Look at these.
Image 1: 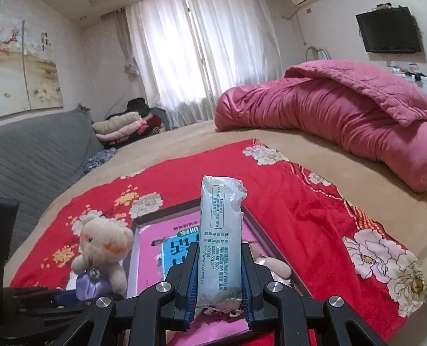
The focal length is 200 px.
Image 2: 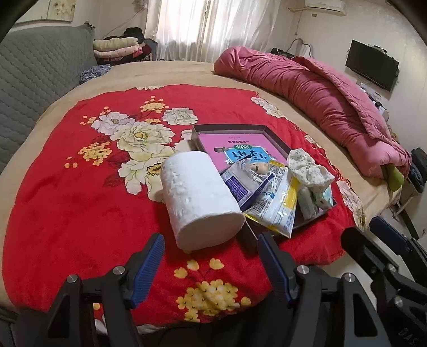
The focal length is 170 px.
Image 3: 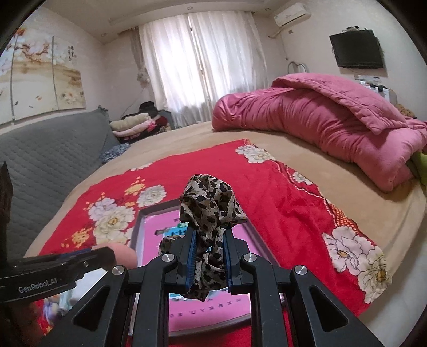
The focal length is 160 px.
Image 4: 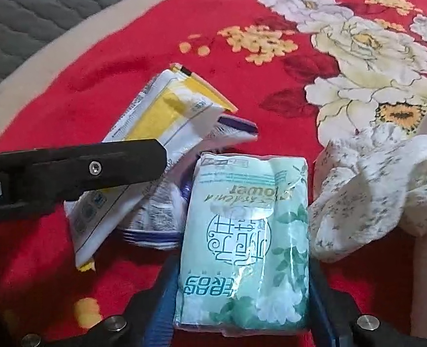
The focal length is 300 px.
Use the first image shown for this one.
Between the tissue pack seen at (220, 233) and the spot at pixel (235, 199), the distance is 0.02 m.
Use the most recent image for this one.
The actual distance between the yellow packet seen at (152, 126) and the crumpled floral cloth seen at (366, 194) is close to 0.10 m.
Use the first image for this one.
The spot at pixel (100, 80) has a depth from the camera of 2.47 m.
